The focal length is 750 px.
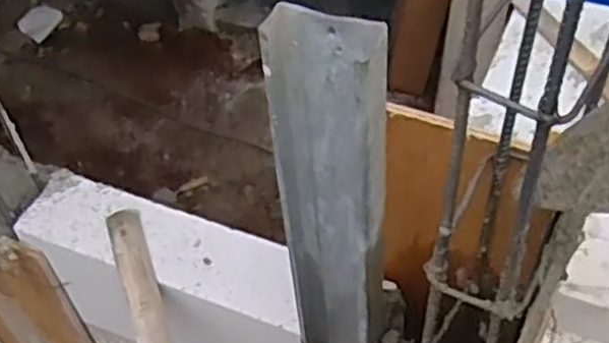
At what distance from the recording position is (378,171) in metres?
0.510

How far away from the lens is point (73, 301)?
1.001 metres

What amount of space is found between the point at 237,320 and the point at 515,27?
101.2 centimetres

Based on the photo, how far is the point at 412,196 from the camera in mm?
734

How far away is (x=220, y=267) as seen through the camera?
2.808 ft

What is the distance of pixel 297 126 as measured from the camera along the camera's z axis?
555mm

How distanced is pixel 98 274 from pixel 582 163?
23.69 inches

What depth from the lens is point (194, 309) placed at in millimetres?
845

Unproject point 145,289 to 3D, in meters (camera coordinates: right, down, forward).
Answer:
(-0.174, 0.131, 0.830)

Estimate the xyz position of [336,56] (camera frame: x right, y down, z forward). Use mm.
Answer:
(21, -74, 493)

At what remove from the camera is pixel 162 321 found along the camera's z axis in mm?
800

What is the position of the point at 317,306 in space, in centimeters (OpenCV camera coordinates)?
(1.4, 13.2, 72.2)

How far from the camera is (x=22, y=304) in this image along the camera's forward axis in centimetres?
107.1

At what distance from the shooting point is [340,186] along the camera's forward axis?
582 mm
